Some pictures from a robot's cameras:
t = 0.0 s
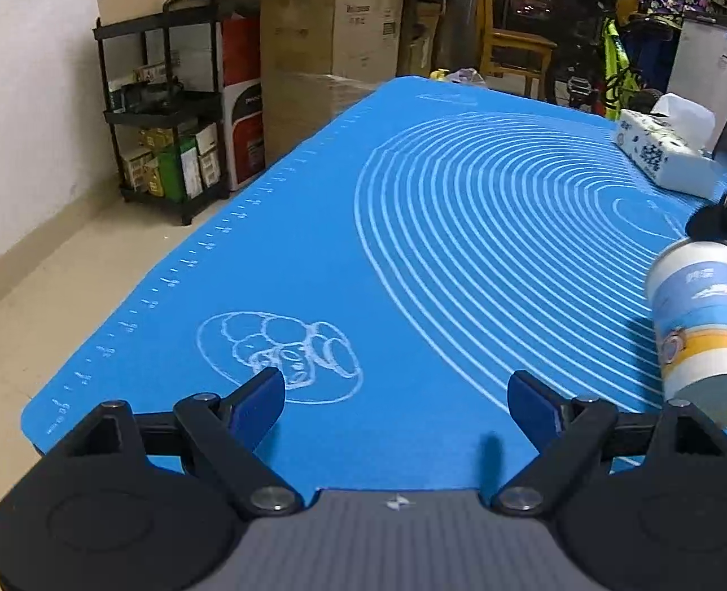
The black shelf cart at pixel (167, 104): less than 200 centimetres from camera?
yes
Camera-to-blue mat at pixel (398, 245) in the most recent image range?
Maybe 25.4 centimetres.
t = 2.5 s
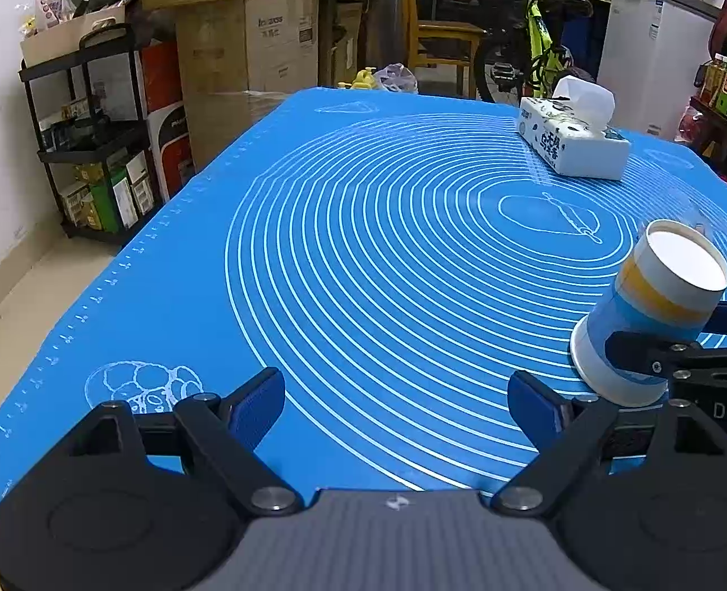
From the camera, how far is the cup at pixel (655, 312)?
The camera is 15.6 centimetres from the cup at pixel (655, 312).
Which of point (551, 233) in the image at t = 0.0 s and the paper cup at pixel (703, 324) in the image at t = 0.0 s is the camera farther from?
Point (551, 233) in the image at t = 0.0 s lies farther out.
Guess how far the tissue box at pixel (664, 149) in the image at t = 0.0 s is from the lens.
Estimated at 33.4 centimetres.
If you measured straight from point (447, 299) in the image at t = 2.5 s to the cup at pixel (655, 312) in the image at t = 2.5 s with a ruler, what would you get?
Around 12.5 centimetres, point to point.
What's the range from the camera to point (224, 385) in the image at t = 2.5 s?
Depth: 20.3 centimetres.
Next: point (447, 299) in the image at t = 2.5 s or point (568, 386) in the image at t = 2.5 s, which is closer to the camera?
Closer: point (568, 386) in the image at t = 2.5 s
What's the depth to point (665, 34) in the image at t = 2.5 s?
About 92.1 centimetres.
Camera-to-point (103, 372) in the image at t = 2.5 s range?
Looks like 20.3 centimetres.
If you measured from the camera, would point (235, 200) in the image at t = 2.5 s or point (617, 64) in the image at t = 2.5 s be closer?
That would be point (235, 200) in the image at t = 2.5 s.
